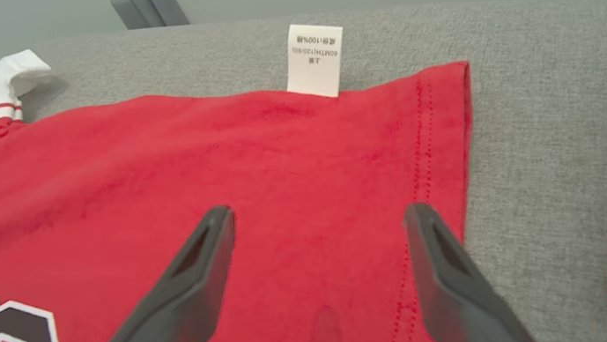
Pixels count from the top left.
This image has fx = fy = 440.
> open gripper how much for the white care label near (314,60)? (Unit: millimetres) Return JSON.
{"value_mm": 23}
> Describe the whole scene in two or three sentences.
A red piece of fabric, which looks like a garment, is spread out on a grey textured surface. A white label with printed text sticks out from its far edge, and a dark patch with a white border shows at the lower left. Two dark gripper fingers reach in from the bottom of the view.
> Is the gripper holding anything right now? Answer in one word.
No
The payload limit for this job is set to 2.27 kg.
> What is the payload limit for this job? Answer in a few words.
2.27 kg
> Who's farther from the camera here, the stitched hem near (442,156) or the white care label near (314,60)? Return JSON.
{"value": "white care label"}
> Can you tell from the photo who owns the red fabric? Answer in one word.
Unknown
